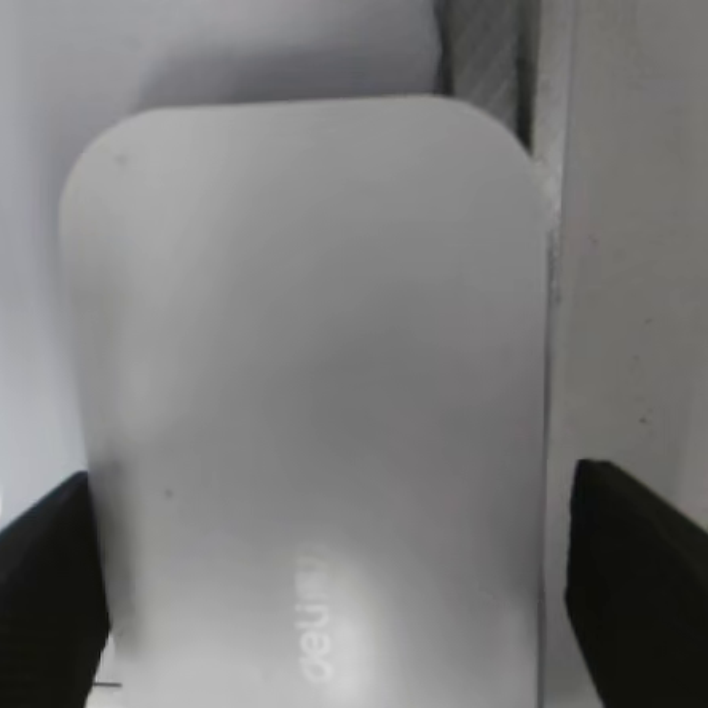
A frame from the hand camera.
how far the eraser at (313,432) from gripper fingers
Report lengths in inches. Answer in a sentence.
The gap between the jaw tips and the eraser at (313,432) is about 0.9 in.
